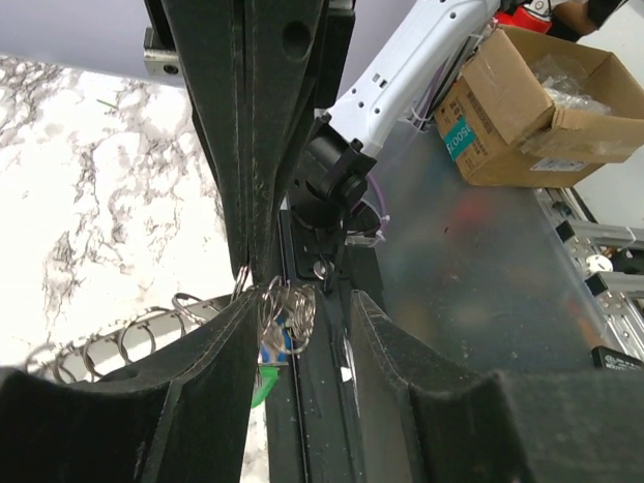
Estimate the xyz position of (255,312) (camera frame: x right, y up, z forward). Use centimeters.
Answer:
(-2.1, -2.3, 12.8)

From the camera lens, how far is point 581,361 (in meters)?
0.560

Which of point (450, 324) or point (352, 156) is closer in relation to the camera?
point (352, 156)

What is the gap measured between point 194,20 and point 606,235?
842 millimetres

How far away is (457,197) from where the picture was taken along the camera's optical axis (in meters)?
0.693

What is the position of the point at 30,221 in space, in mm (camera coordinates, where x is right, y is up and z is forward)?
(-312, 21, 430)

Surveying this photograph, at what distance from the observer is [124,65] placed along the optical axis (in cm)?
65.0

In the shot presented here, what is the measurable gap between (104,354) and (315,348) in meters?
0.211

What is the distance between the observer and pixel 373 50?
27.37 inches

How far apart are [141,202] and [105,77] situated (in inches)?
9.86

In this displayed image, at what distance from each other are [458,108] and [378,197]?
0.818 feet

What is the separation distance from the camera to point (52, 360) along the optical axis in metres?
0.359

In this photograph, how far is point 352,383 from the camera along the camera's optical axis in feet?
1.433

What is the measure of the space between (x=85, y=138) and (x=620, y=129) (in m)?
0.797

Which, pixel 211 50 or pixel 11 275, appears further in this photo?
pixel 11 275

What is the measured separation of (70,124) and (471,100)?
0.611 meters

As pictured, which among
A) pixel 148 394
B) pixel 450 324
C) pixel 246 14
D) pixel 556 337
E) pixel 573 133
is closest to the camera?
pixel 148 394

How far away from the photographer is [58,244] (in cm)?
42.5

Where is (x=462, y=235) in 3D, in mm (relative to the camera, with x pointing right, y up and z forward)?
(221, 10, 638)

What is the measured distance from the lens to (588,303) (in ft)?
2.099

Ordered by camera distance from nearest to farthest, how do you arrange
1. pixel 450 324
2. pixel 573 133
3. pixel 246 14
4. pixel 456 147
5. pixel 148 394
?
pixel 148 394, pixel 246 14, pixel 450 324, pixel 573 133, pixel 456 147

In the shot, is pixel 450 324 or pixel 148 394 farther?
pixel 450 324

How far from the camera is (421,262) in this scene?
0.577 m
